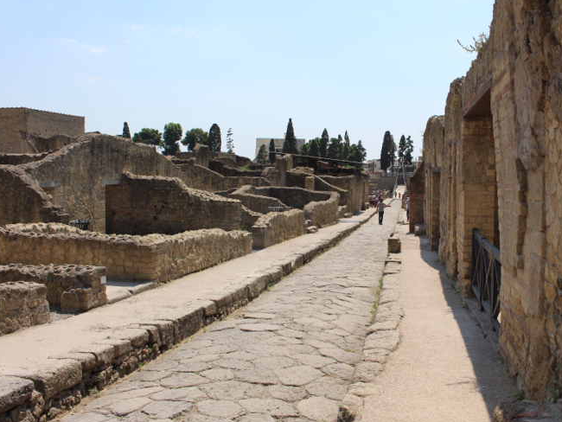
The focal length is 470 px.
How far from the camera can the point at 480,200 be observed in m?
6.66

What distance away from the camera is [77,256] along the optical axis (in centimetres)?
758

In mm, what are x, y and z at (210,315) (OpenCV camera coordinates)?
(-961, 1422, 6380)

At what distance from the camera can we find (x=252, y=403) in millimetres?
3871

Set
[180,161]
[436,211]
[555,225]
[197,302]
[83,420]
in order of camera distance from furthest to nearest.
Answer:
[180,161], [436,211], [197,302], [83,420], [555,225]

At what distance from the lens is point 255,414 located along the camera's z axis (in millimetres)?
3676

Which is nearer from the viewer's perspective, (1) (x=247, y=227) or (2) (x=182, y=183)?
(2) (x=182, y=183)

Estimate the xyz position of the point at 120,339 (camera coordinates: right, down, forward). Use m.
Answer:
(-1.59, 1.27, 4.63)

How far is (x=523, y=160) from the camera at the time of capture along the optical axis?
10.7ft

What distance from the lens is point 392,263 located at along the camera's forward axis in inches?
382

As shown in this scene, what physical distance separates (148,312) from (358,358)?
2637 millimetres

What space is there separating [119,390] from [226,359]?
111cm

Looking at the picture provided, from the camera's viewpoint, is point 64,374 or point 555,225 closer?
point 555,225

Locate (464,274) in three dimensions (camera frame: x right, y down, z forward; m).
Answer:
(2.56, 0.89, 6.53)

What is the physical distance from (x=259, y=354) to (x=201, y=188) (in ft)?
68.3

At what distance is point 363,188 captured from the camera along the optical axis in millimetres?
37005

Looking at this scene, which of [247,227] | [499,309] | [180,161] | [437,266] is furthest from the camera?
[180,161]

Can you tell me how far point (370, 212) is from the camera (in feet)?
110

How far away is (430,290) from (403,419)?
4.44 m

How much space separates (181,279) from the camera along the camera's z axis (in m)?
8.23

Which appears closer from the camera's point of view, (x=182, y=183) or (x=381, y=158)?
(x=182, y=183)

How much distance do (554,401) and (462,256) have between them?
435 centimetres

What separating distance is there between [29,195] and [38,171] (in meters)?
1.42
